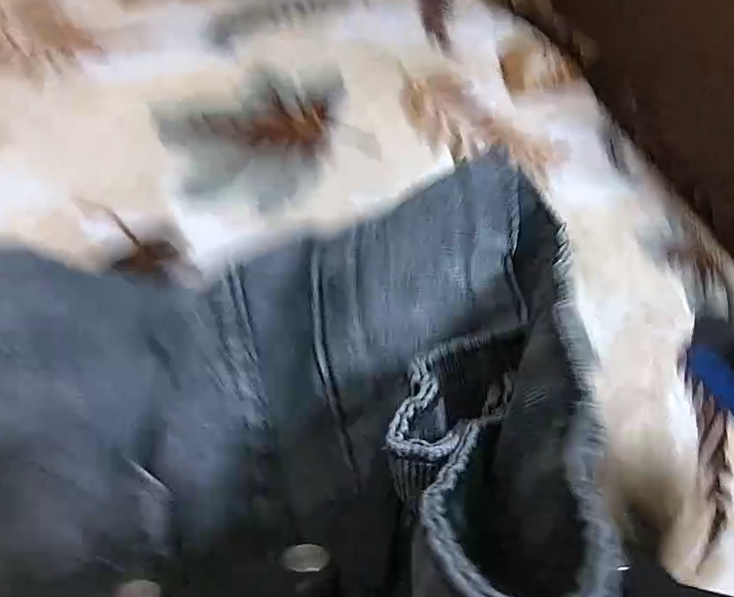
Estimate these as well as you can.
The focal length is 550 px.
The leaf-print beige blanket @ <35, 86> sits 30.2 cm from the camera.
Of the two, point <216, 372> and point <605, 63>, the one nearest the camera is point <216, 372>.
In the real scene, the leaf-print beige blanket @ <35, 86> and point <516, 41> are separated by 49.6 cm, point to point.
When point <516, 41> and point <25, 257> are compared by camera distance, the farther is point <516, 41>.
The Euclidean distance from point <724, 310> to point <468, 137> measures 25.5 cm.
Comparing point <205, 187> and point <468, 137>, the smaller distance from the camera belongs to point <205, 187>.
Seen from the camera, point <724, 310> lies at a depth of 38.1 cm.
